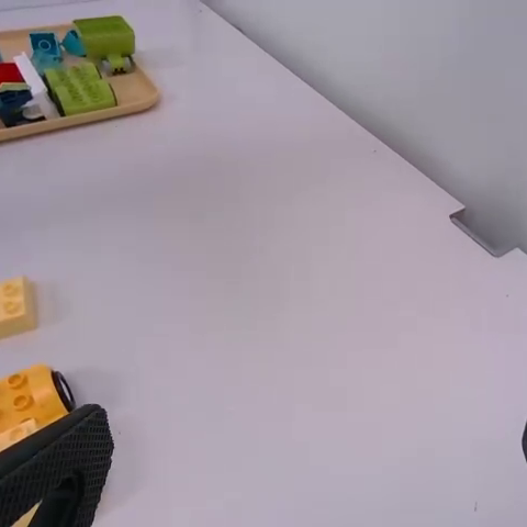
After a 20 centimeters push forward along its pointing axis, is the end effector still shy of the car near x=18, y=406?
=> no
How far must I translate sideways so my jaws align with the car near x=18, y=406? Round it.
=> Best guess: 0.17 meters left.
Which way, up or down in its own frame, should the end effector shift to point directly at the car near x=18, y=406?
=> Go down.
